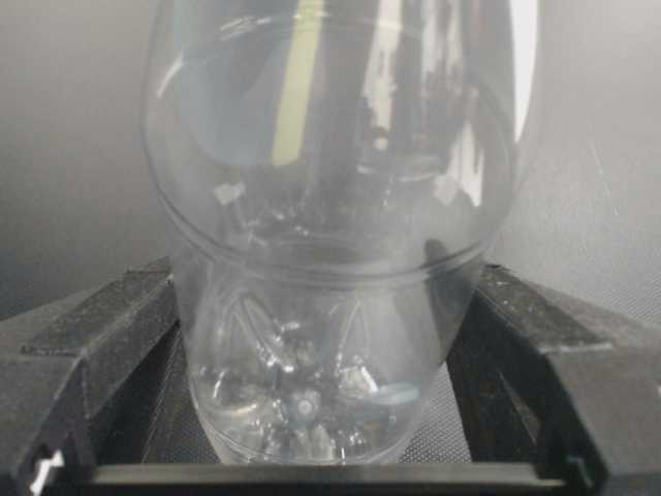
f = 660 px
3D distance between the spot at pixel (71,48) and the spot at pixel (24,87) (millimetres):
22
distance from the spot at pixel (601,168) to the spot at pixel (653,203) (millimetres):
17
d(the spot at pixel (647,301), the spot at pixel (44,106)) (millimetres):
176
depth reading for the spot at pixel (653,203) (millimetres):
186
